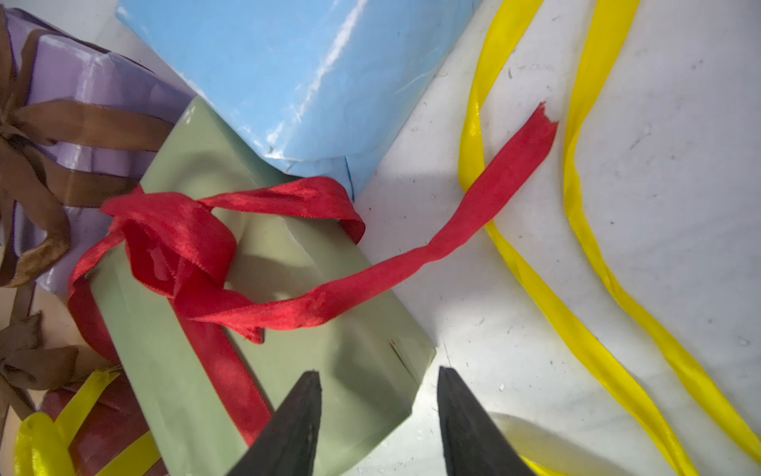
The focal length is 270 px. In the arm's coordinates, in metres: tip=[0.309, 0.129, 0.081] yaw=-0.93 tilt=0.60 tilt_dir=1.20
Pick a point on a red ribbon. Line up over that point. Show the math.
Red ribbon: at (180, 243)
Spot straight below the gripper: (384, 375)
Offset right in the image ≈ -0.069 m
Offset up in the image ≈ 0.046 m
Image right, in the arm's axes = (cos(yaw), sin(yaw)) = (cos(-0.93), sin(-0.93)) = (0.598, -0.802)
Image up, in the arm's axes = (-sin(yaw), cos(yaw)) = (0.802, 0.598)
Move = offset right * image right + offset up * image up = -0.069 * (0.598, -0.802) + 0.046 * (0.802, 0.598) = (-0.004, 0.083) m
New position = tip + move = (0.309, 0.129) + (-0.004, 0.083) = (0.305, 0.212) m
Distance to move = sqrt((-0.004)^2 + 0.083^2) = 0.083 m
Lined up before the move (within 0.02 m)? 0.083 >= 0.02, so no
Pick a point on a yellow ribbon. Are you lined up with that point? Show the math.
Yellow ribbon: at (141, 458)
Spot straight below the gripper: (384, 375)
Offset right in the image ≈ -0.149 m
Offset up in the image ≈ -0.070 m
Image right, in the arm's axes = (cos(yaw), sin(yaw)) = (cos(-0.93), sin(-0.93)) = (0.598, -0.802)
Image up, in the arm's axes = (-sin(yaw), cos(yaw)) = (0.802, 0.598)
Move = offset right * image right + offset up * image up = -0.149 * (0.598, -0.802) + (-0.070) * (0.802, 0.598) = (-0.145, 0.078) m
New position = tip + move = (0.309, 0.129) + (-0.145, 0.078) = (0.164, 0.207) m
Distance to move = sqrt((-0.145)^2 + 0.078^2) = 0.165 m
Lined up (within 0.02 m)? 0.165 >= 0.02, so no
